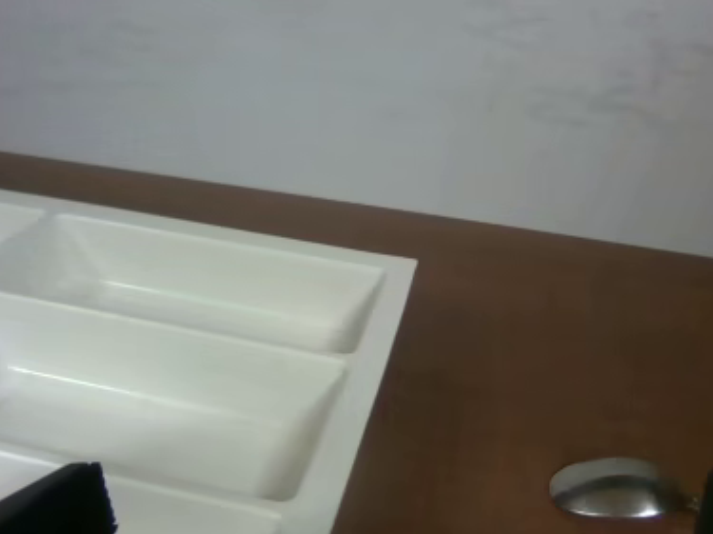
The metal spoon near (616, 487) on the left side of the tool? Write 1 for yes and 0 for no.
0
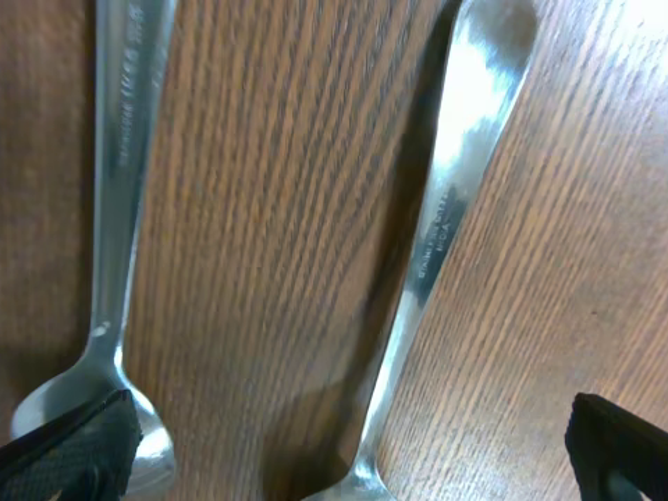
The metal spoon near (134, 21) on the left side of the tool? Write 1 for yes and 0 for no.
1
